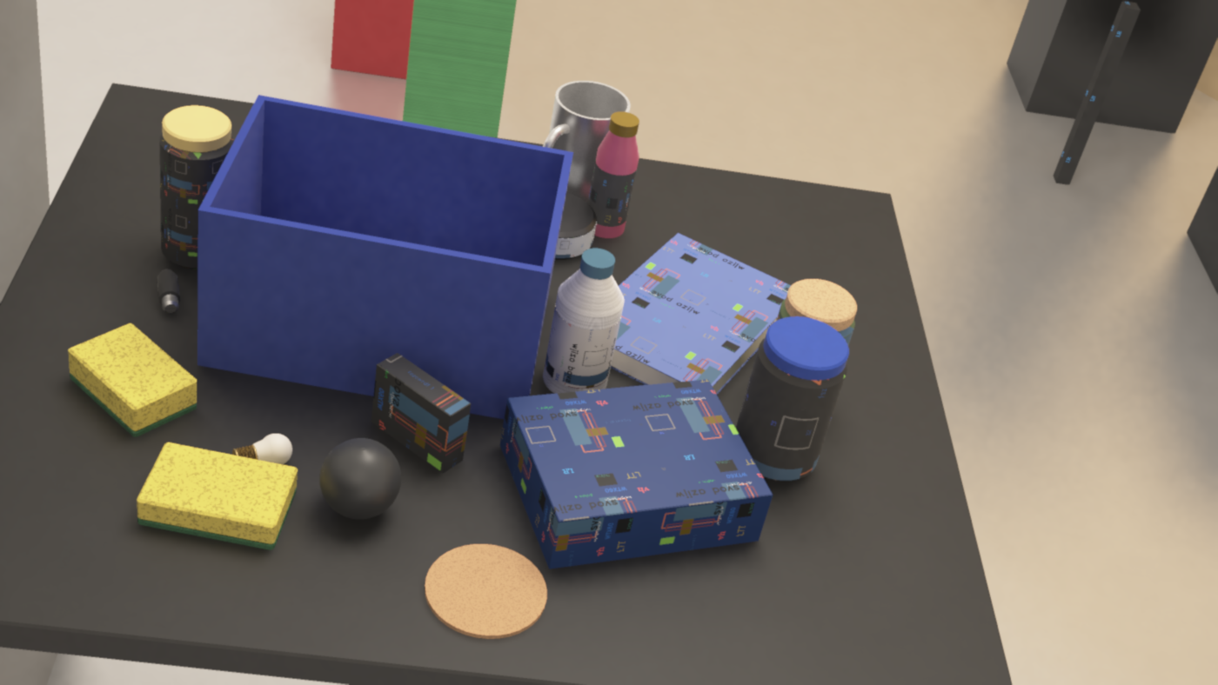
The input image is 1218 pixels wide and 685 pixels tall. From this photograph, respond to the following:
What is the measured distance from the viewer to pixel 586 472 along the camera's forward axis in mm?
1327

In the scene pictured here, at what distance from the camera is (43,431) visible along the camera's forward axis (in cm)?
134.2

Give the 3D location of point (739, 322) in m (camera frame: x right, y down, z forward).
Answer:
(0.130, -0.020, 1.584)

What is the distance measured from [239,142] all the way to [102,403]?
0.260 meters

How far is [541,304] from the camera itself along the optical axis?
1.367m

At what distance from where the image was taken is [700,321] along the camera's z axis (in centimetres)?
157.4

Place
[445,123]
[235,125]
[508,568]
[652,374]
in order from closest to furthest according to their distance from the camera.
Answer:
[508,568]
[652,374]
[235,125]
[445,123]

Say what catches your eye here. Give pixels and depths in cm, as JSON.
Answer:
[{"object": "sponge", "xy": [132, 379], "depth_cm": 136.0}]

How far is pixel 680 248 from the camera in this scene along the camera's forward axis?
1.669 meters

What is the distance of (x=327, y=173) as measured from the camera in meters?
1.531

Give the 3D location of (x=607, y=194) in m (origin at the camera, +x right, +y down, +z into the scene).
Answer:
(-0.001, -0.156, 1.670)

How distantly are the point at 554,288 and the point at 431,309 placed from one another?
10.26 inches

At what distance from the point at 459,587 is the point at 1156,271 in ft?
8.745

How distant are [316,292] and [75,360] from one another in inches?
8.50

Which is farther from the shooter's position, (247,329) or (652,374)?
(652,374)

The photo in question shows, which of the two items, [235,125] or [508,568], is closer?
[508,568]

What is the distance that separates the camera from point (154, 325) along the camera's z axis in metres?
1.472

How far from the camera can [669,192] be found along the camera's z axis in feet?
5.892
